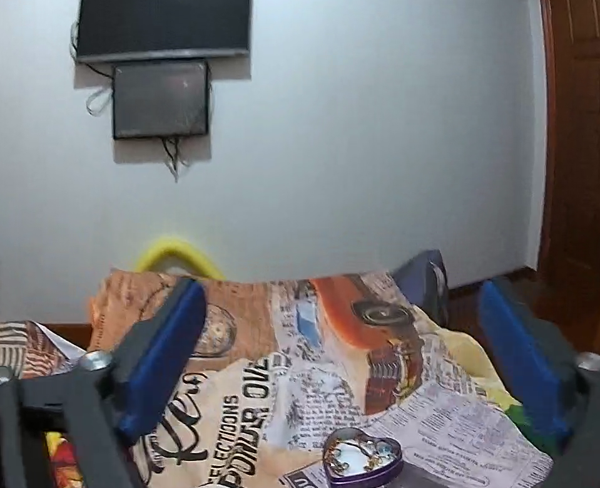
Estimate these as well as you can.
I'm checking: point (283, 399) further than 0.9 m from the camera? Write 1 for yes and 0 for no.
0

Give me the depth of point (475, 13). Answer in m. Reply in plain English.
Close to 1.64 m.

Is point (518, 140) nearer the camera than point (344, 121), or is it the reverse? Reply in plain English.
Looks like point (344, 121).

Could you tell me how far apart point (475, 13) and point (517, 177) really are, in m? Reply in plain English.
About 1.00 m, straight-line.

